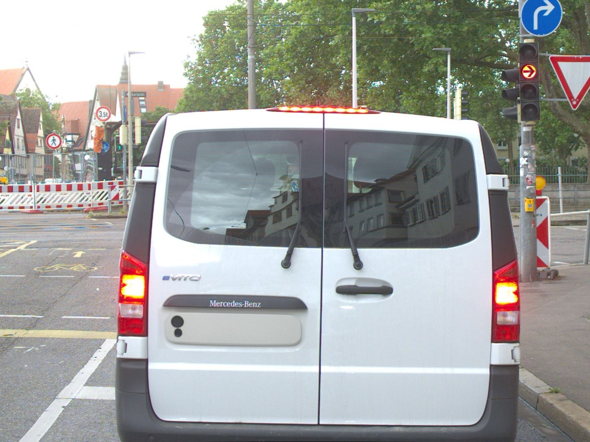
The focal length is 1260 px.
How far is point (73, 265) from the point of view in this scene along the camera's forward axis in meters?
20.1

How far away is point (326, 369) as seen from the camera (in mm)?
5463

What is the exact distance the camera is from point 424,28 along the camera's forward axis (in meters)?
41.3

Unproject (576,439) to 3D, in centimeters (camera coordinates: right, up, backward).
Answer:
(173, -133, -774)

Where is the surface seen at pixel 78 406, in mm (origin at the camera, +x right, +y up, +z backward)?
(-1478, -1254, -8629)

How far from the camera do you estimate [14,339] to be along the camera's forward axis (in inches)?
463

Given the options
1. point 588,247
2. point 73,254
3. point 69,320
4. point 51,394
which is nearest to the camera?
point 51,394

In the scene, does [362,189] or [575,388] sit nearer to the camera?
[362,189]

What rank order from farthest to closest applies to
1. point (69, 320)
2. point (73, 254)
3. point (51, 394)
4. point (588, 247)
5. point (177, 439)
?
point (588, 247), point (73, 254), point (69, 320), point (51, 394), point (177, 439)

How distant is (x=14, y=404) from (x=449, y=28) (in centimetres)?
3469

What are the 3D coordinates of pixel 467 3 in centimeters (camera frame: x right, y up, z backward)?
(576, 722, -4220)

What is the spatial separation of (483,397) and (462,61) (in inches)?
1786

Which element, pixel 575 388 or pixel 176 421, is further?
pixel 575 388

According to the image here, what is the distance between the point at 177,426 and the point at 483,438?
1323 millimetres

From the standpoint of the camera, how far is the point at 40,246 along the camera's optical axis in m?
24.9

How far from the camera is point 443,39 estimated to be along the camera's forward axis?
41.0 meters

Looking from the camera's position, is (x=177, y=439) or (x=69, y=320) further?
(x=69, y=320)

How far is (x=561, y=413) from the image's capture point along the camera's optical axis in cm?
824

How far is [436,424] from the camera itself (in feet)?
18.0

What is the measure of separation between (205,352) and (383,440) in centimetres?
85

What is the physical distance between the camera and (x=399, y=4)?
41.5 meters

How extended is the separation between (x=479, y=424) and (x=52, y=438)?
3177 mm

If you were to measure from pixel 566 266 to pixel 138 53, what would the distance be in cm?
2172
